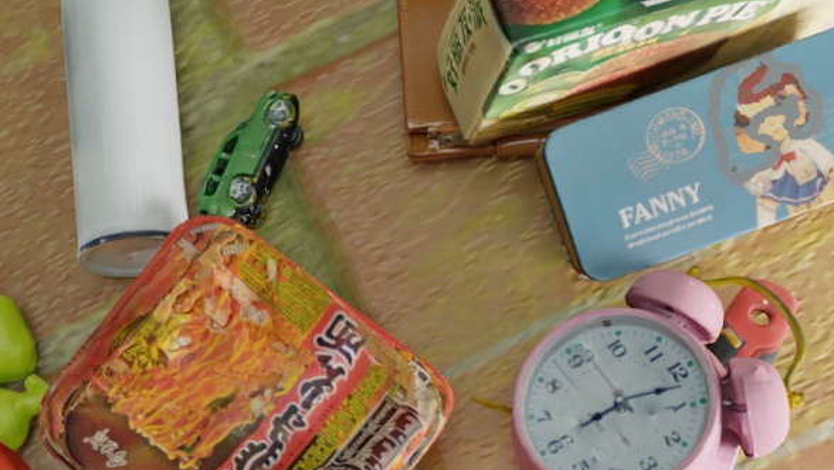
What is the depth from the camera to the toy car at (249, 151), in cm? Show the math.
Edges: (286, 91), (223, 216)
True size across the view ≈ 8.1 cm
Size in pixels = sqrt((286 - 223)^2 + (216 - 91)^2) = 140 px
Focal length ≈ 1300 px
Depth = focal length * true size / size in pixels = 1300 * 8.1 / 140 = 75.2 cm
